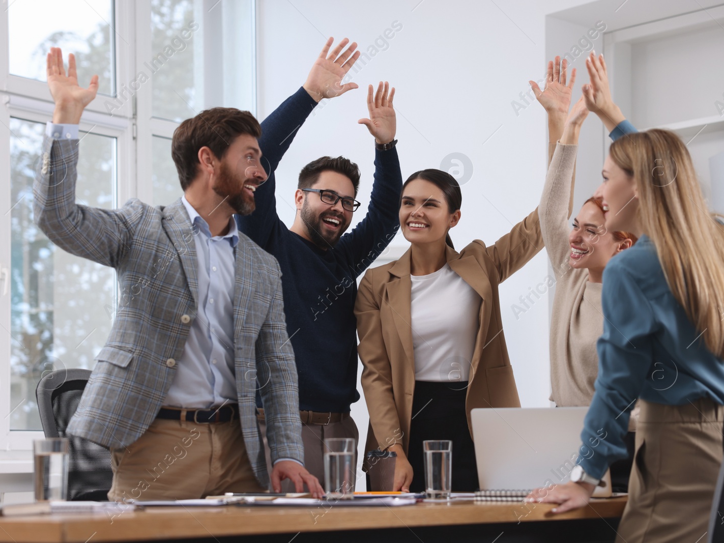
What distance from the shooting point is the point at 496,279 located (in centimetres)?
256

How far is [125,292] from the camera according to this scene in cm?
176

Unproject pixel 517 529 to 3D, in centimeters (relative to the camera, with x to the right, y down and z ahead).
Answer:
(28, 46, 143)

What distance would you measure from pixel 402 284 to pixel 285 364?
25.8 inches

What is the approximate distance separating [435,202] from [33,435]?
2.37 m

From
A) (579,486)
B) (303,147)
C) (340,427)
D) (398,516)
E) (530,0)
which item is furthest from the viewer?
(303,147)

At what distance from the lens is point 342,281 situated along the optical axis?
2.62 metres

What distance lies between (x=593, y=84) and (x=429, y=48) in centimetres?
192

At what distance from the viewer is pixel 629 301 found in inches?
55.6

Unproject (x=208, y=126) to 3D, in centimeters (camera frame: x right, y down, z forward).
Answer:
(-39, -37, 201)

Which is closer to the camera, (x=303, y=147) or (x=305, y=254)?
(x=305, y=254)

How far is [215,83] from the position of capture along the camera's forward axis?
16.0ft

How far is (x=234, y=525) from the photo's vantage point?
1.06 meters

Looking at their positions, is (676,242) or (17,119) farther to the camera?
(17,119)

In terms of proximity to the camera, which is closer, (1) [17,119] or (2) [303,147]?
(1) [17,119]

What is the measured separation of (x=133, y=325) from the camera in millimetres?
1744

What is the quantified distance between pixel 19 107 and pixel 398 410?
8.71ft

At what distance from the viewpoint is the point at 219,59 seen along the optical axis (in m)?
4.92

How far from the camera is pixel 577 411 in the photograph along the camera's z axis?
5.30 feet

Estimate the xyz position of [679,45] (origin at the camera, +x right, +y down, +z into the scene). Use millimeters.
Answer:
(1456, -1035, 3642)

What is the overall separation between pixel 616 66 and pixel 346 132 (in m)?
1.47

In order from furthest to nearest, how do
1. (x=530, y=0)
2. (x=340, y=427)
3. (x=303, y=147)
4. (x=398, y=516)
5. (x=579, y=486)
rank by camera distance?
1. (x=303, y=147)
2. (x=530, y=0)
3. (x=340, y=427)
4. (x=579, y=486)
5. (x=398, y=516)

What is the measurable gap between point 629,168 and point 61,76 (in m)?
1.18
